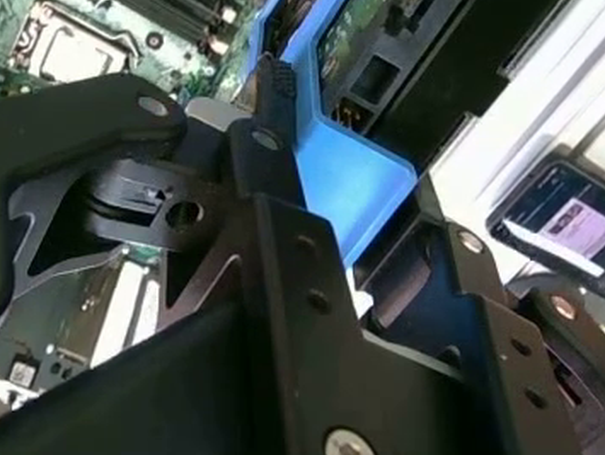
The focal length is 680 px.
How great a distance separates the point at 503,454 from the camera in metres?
0.078

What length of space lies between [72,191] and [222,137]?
28 millimetres

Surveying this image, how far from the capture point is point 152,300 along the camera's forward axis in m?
0.492

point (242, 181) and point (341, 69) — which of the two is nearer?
point (242, 181)

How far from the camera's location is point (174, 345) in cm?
7.5

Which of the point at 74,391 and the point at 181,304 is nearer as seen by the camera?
the point at 74,391

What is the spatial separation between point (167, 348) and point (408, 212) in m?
0.074

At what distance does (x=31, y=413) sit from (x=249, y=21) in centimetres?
37.7

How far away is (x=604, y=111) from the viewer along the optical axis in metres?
0.468

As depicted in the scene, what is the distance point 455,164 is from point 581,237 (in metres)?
0.116

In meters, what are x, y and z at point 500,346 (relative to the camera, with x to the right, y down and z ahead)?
(0.027, 0.016, 0.093)

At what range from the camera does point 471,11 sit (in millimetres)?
120

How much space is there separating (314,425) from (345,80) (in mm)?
80

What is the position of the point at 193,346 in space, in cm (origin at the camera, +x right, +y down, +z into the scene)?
(-1.2, 1.3, 7.5)

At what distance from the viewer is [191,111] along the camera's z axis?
0.121 m

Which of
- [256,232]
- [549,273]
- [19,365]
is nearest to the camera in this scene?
[256,232]

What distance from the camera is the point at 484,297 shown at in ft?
0.338

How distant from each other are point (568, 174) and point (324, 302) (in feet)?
1.448

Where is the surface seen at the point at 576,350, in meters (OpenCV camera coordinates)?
(0.044, 0.019, 0.110)

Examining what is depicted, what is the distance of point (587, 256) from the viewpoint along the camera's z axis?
20.68 inches

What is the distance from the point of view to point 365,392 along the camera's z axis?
0.241 ft

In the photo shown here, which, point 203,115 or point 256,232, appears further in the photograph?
point 203,115

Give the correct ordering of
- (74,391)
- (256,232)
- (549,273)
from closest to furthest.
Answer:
(74,391), (256,232), (549,273)
